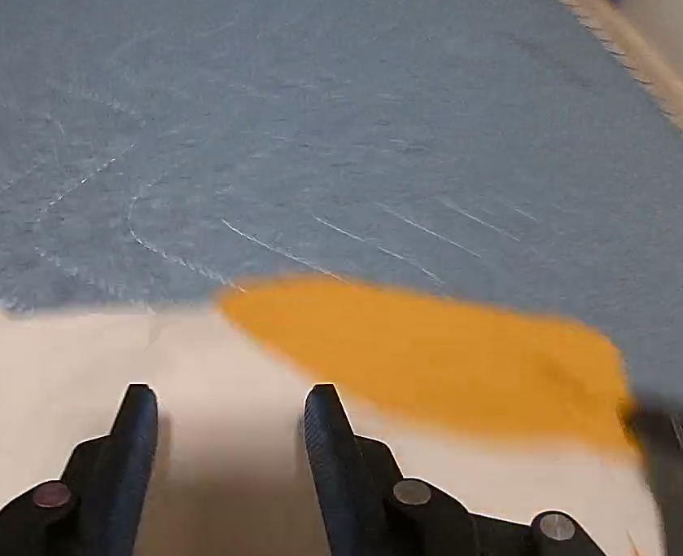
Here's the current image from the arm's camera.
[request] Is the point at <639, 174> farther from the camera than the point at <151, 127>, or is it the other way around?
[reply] point at <639, 174>
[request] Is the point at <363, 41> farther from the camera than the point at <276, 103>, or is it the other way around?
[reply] point at <363, 41>
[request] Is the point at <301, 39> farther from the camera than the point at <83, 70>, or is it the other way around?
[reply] point at <301, 39>
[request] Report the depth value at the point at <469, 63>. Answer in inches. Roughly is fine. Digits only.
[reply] 19
